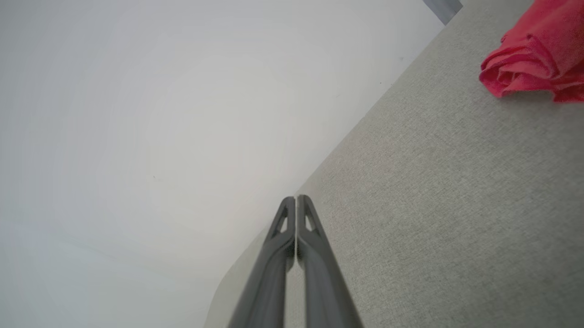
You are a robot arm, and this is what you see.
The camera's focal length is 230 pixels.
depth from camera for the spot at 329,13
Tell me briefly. Estimated at 44.0 centimetres.
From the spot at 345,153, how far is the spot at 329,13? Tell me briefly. About 28.9 centimetres, straight-line.
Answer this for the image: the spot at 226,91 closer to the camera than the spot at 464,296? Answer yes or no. no
